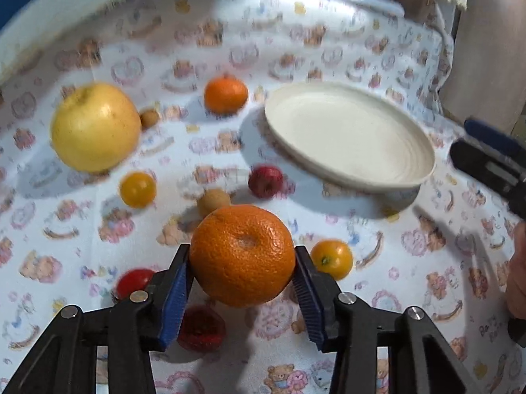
**Question:** How wide should I open the fingers to get around the big orange seen at 242,249?
**Answer:** 4.6cm.

**Question:** Which is more close to camera, the red cherry tomato seen at 134,280 or the mandarin seen at 224,94?
**Answer:** The red cherry tomato.

**Question:** When you look at this photo, can you tell me which of the two, the big orange seen at 242,249 or the yellow apple seen at 97,122, is positioned farther away from the camera that took it?
**Answer:** The yellow apple.

**Question:** How far do you reckon the big orange seen at 242,249 is from the plate seen at 345,134?
**Answer:** 20.4cm.

